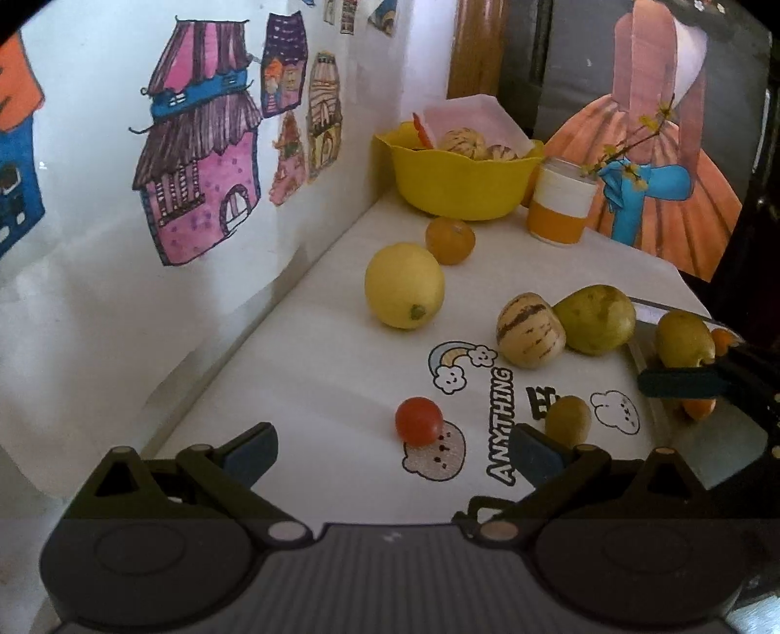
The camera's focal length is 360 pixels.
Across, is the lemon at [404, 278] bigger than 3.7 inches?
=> No.
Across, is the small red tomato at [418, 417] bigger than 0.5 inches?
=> Yes.
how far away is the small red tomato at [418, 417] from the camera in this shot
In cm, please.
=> 16.7 centimeters.
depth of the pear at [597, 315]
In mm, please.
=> 222 millimeters.
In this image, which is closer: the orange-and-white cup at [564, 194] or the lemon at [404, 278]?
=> The lemon.
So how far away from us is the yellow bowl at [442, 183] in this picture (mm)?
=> 368 millimeters.
